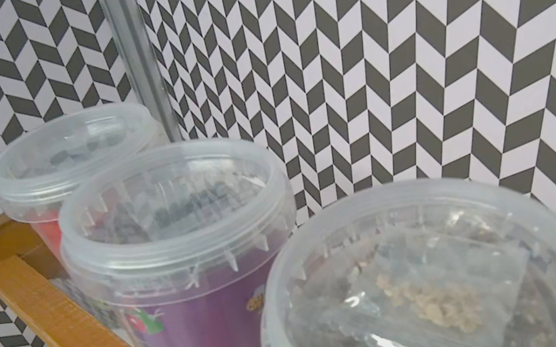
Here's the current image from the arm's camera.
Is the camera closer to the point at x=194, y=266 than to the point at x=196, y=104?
yep

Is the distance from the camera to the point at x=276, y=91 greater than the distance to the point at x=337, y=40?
yep

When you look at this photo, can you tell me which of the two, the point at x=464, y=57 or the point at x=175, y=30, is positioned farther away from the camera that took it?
the point at x=175, y=30

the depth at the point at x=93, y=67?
61.8 cm

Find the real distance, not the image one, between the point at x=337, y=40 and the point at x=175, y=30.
23.7 cm

